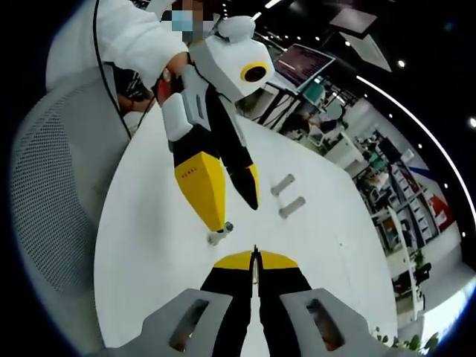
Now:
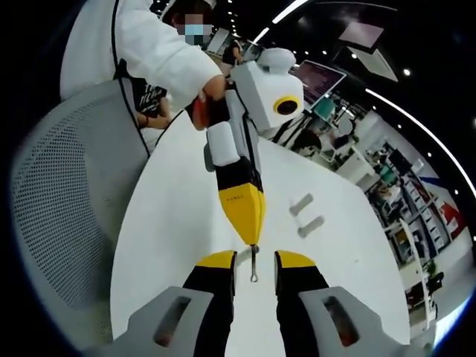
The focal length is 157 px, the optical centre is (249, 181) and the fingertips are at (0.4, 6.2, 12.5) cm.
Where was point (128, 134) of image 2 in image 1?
[109, 119]
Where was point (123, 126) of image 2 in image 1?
[104, 111]
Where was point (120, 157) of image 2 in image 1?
[102, 142]
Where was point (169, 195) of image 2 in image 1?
[149, 177]
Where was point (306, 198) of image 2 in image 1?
[287, 179]
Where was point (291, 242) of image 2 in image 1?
[272, 224]
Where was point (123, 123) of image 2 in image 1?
[105, 108]
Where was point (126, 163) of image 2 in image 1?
[108, 147]
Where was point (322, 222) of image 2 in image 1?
[303, 202]
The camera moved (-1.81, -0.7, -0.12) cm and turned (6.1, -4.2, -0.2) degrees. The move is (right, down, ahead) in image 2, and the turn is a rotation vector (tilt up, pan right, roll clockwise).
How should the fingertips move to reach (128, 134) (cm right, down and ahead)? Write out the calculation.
Same point in image 1: (109, 119)
Lens distortion: too large to triangulate
Depth by eye ≈ 19.8 cm
Right of the camera ≈ -20.4 cm
Down from the camera ≈ -7.8 cm
From the fingertips = (right, down, depth) − fingertips = (-20.4, -7.8, 19.8) − (0.4, 6.2, 12.5) = (-20.8, -14.0, 7.3) cm
Between the fingers? no
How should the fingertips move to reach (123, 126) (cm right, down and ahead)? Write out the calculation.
Same point in image 1: (104, 111)
Lens distortion: too large to triangulate
Depth by eye ≈ 18.0 cm
Right of the camera ≈ -20.4 cm
Down from the camera ≈ -8.9 cm
From the fingertips = (right, down, depth) − fingertips = (-20.4, -8.9, 18.0) − (0.4, 6.2, 12.5) = (-20.8, -15.1, 5.5) cm
Between the fingers? no
